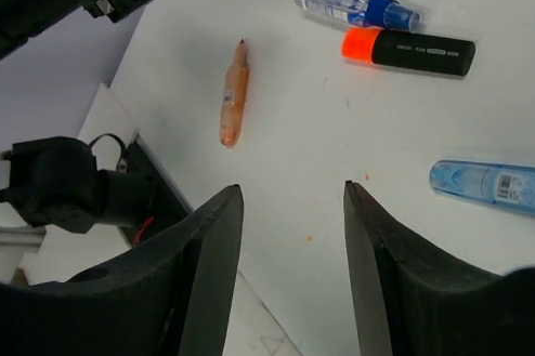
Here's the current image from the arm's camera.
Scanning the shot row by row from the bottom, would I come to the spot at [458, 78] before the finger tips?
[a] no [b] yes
[a] no
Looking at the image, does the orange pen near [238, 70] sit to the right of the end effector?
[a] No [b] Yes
[a] No
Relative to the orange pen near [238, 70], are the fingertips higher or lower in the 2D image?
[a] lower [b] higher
[a] lower
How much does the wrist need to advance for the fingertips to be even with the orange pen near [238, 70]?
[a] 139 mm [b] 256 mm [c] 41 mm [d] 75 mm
[b] 256 mm
